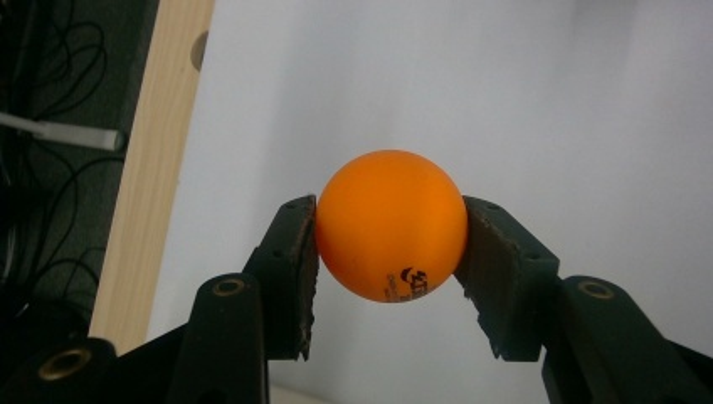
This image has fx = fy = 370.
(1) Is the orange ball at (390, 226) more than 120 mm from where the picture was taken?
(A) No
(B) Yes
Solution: (A) No
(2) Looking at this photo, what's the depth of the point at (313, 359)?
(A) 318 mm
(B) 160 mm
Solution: (A) 318 mm
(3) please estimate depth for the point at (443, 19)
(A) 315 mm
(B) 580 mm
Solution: (A) 315 mm
